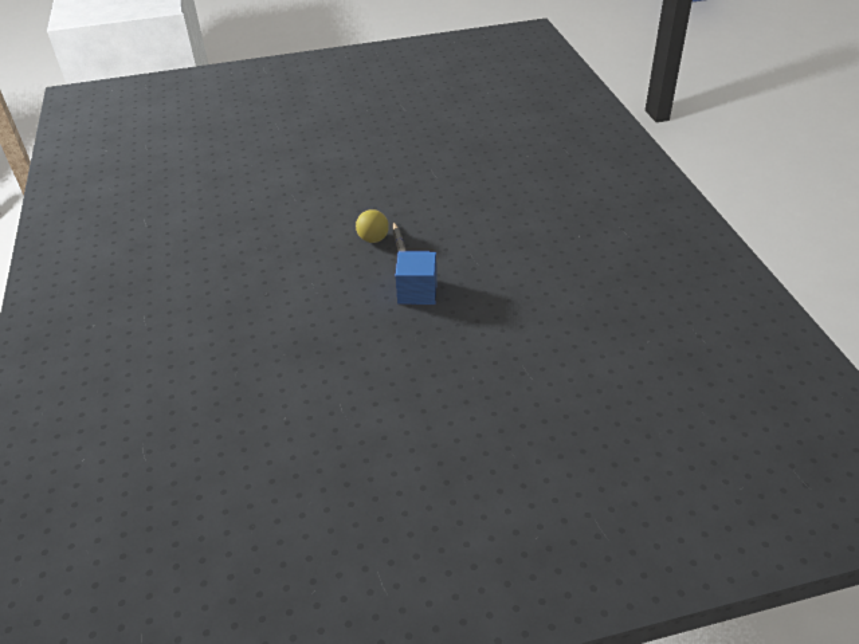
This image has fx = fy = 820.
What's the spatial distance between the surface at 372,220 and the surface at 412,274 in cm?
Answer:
13
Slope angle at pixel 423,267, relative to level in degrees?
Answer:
0
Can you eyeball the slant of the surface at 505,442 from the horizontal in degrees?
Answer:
0
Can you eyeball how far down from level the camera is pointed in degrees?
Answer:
43
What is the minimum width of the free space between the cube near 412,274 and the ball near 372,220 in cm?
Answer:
7
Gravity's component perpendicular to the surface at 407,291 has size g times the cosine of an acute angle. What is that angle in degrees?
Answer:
90
